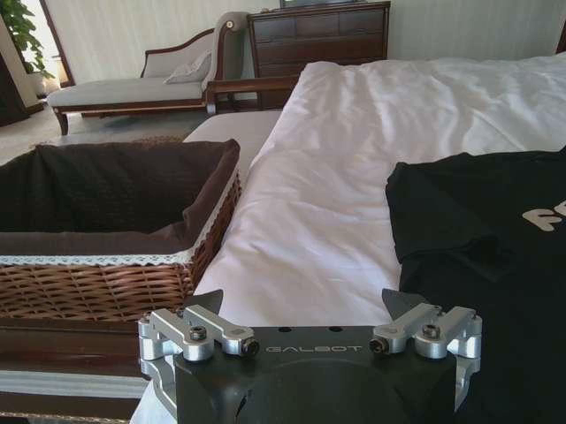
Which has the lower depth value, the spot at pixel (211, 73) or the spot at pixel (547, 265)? spot at pixel (547, 265)
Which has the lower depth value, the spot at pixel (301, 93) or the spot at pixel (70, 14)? spot at pixel (301, 93)
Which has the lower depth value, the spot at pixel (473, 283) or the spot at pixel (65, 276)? spot at pixel (473, 283)
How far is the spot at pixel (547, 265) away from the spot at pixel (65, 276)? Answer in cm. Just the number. 53
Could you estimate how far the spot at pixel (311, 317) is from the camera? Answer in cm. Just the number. 30
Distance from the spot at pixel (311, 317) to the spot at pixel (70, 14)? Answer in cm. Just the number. 408
